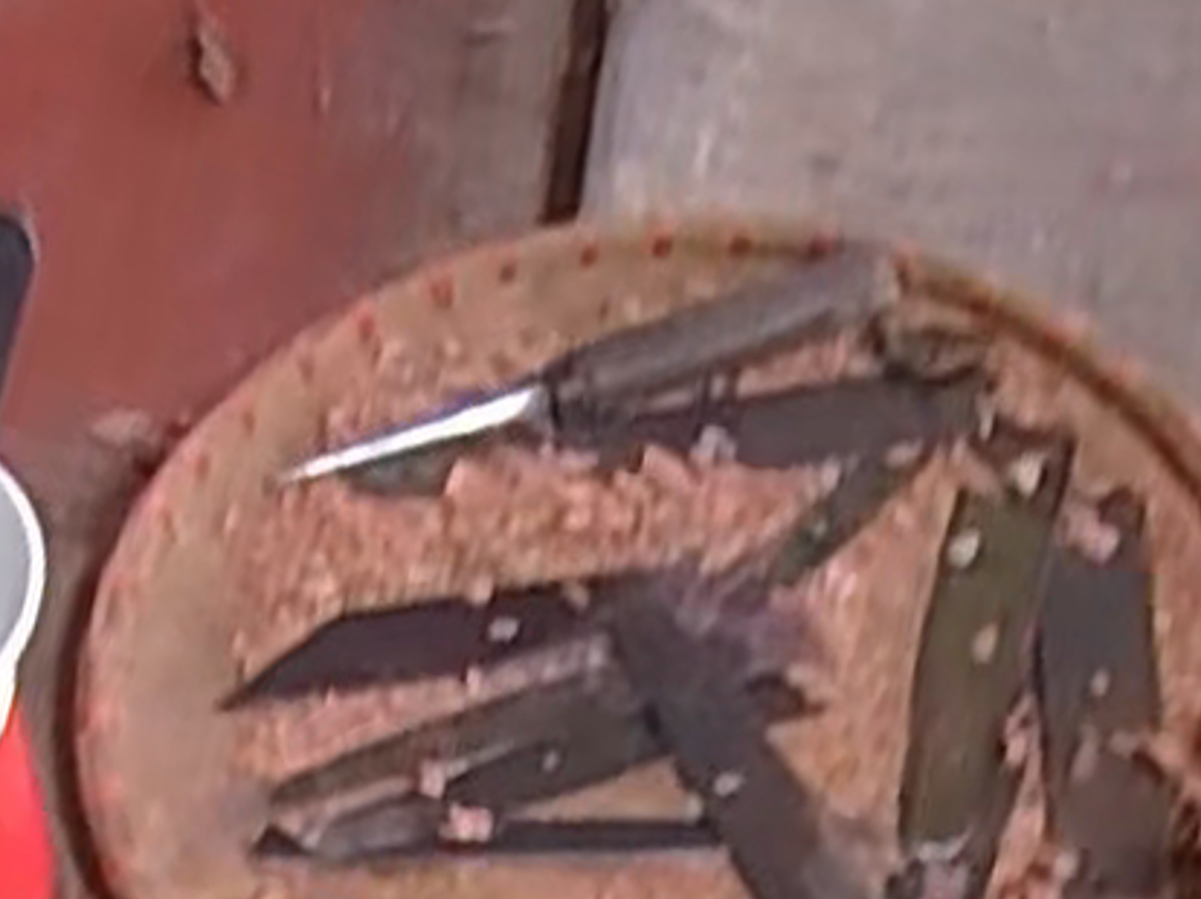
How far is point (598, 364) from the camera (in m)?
0.61
